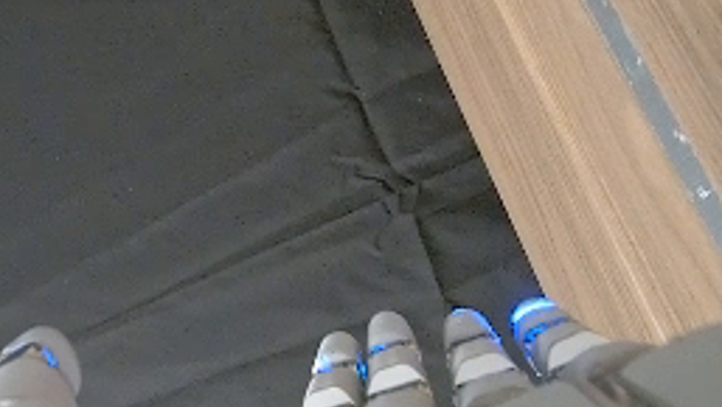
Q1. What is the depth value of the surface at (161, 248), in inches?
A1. Estimated at 28.0 inches.

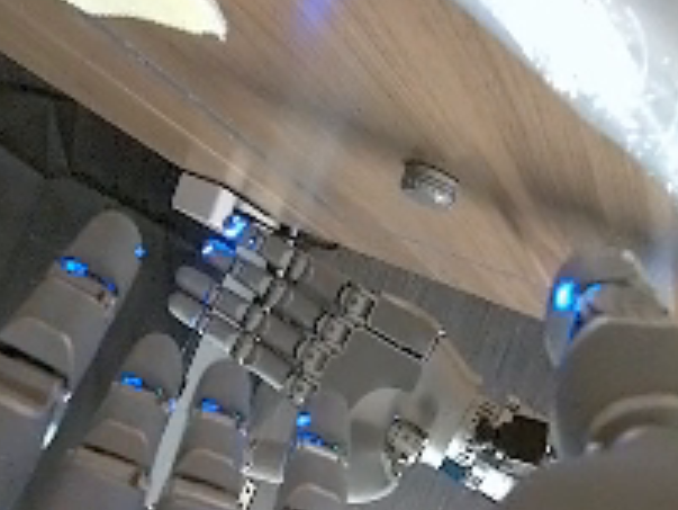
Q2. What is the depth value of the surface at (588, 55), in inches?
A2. Estimated at 6.9 inches.

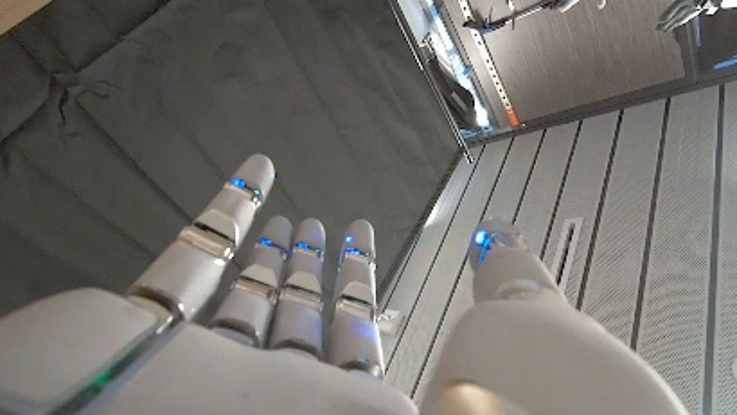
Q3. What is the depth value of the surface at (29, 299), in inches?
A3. Estimated at 22.6 inches.

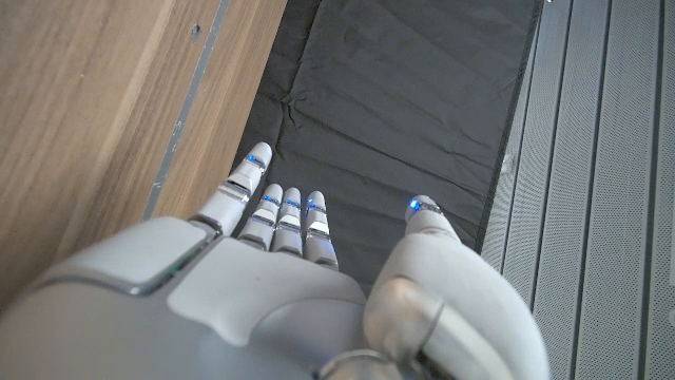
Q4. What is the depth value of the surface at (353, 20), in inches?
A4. Estimated at 27.7 inches.

